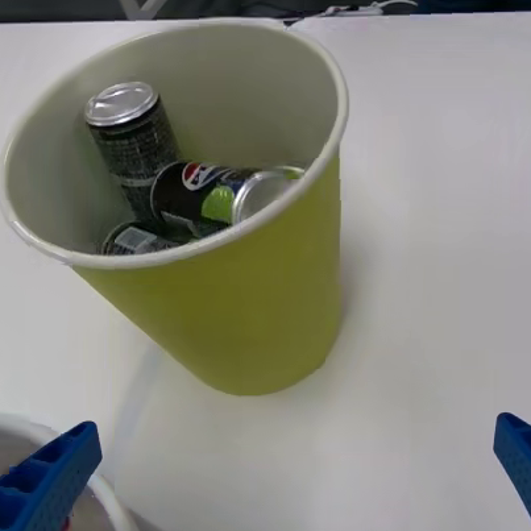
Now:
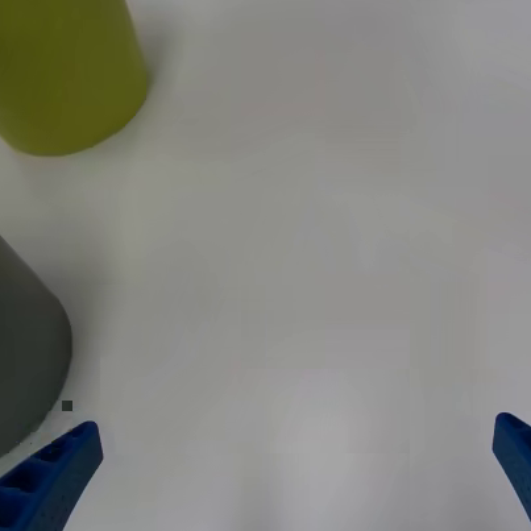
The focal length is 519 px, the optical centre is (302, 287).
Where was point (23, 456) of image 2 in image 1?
out of view
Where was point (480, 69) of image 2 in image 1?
out of view
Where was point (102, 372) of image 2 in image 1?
out of view
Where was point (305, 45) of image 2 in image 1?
[518, 292]
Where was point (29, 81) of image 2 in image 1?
[240, 356]
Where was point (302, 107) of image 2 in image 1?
[520, 380]
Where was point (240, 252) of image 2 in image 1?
out of view
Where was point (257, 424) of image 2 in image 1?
out of view
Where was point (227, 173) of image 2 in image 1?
[434, 460]
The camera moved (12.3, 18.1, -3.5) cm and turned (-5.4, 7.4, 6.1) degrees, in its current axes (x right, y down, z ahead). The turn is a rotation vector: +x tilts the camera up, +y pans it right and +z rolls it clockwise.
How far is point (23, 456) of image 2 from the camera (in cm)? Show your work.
Match in image 1: out of view, so can't triangulate
Estimated depth ≈ 35.0 cm
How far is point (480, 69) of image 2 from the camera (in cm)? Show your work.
Match in image 1: out of view, so can't triangulate
Estimated depth ≈ 46.7 cm
